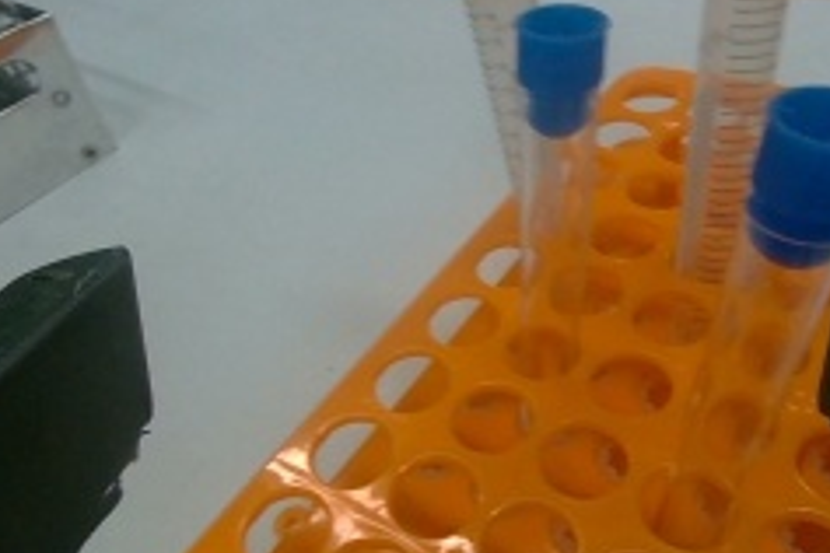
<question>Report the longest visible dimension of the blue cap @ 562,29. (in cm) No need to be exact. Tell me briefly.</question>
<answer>Looks like 2 cm.</answer>
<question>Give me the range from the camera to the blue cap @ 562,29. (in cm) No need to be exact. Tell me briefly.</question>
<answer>Estimated at 13 cm.</answer>
